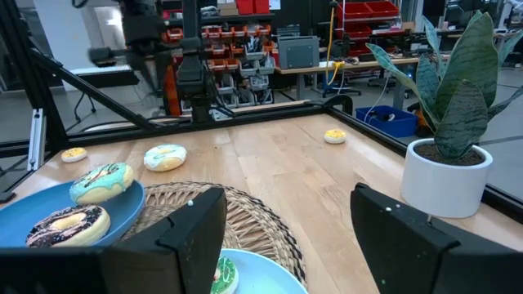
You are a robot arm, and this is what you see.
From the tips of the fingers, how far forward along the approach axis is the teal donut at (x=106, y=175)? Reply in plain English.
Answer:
In the pointing direction, the distance still to close between the jaws and the teal donut at (x=106, y=175) is 229 millimetres.
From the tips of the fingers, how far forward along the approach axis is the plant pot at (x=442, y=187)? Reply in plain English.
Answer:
In the pointing direction, the distance still to close between the jaws and the plant pot at (x=442, y=187) is 195 millimetres.
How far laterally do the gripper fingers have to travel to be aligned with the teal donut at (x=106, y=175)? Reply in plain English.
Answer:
The arm's lateral step to align the jaws with the teal donut at (x=106, y=175) is 227 millimetres left.
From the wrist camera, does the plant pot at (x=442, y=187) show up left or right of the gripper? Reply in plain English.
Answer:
The lateral correction needed for the plant pot at (x=442, y=187) is to the right.
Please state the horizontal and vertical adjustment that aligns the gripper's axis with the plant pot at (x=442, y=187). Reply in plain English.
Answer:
To center the plant pot at (x=442, y=187) on the tool axis, the gripper moves 212 millimetres right and 104 millimetres down.
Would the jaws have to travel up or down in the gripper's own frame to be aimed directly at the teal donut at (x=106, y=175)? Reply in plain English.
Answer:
To aim directly at the teal donut at (x=106, y=175), the end effector must shift, in its own frame, down.
